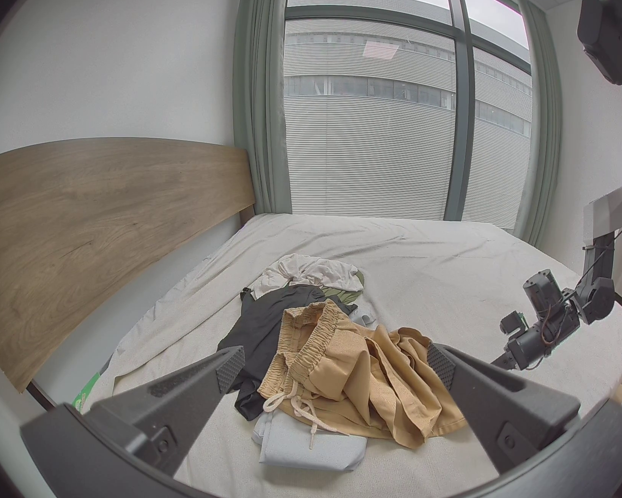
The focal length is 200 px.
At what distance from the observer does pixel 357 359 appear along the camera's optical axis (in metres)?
0.24

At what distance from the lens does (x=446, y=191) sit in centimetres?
138.5

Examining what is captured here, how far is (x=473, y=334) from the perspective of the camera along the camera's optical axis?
369mm

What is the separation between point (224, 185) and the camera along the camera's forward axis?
99.2 cm

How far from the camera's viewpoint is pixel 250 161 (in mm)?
1284

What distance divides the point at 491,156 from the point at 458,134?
35.2 cm

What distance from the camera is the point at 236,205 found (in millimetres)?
1134

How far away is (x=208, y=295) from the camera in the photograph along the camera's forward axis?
558 millimetres

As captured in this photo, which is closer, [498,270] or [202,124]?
[498,270]

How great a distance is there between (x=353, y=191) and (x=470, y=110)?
3.704 ft

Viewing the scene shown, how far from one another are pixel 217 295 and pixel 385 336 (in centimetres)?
47.8

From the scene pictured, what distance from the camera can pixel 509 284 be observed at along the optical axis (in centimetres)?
51.4

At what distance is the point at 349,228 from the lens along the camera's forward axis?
1.12 metres

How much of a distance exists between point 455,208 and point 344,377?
1.65 metres

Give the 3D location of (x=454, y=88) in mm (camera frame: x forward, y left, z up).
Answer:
(1045, -1116, 1309)

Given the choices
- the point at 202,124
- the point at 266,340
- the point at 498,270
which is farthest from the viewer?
the point at 202,124

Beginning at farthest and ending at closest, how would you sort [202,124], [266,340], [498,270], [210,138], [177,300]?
[210,138]
[202,124]
[498,270]
[177,300]
[266,340]

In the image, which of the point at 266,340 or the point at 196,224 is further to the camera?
the point at 196,224

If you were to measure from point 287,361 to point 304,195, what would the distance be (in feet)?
4.32

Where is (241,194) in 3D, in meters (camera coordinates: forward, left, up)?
(1.188, 0.440, 0.342)

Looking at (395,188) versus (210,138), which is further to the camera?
(395,188)

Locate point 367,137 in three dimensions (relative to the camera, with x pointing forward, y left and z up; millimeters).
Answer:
(1286, -400, 823)

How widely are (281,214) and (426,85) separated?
1.50m
